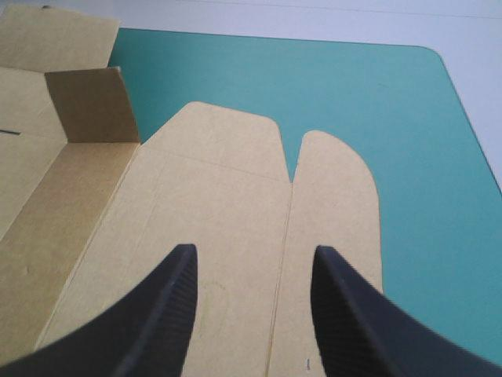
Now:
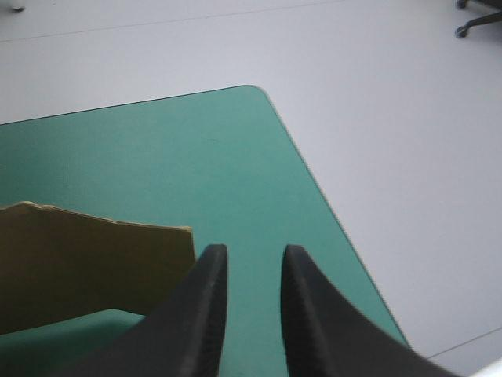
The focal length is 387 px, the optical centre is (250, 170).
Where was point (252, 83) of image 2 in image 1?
[430, 47]
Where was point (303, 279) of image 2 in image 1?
on the gripper
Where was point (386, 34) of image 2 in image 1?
out of view
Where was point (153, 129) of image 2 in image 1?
[328, 62]
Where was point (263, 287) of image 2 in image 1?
[413, 212]
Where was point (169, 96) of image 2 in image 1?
[345, 40]
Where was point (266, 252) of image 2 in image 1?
[420, 186]
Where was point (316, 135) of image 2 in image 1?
[487, 106]
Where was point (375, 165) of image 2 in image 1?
out of view
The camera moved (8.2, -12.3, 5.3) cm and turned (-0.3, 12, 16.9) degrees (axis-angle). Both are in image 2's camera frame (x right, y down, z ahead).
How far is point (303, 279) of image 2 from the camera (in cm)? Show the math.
In image 1: it moves with the camera, so can't triangulate
Depth ≈ 9.5 cm
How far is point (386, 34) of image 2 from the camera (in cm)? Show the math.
In image 1: out of view, so can't triangulate
Depth ≈ 76.0 cm
